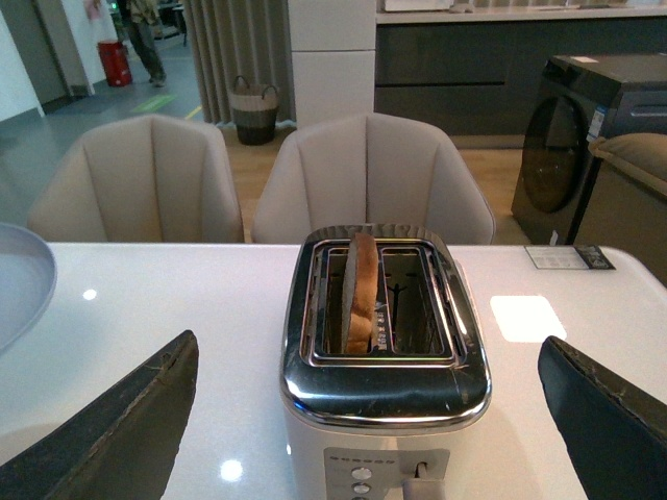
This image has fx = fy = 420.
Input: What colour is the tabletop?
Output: The tabletop is white.
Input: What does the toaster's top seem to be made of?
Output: The toaster's top seems to be made of polished metal.
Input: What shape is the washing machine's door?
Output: The washing machine's door is round.
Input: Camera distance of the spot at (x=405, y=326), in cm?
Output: 46.6 cm.
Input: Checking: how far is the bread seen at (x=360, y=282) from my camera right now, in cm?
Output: 32.1 cm.
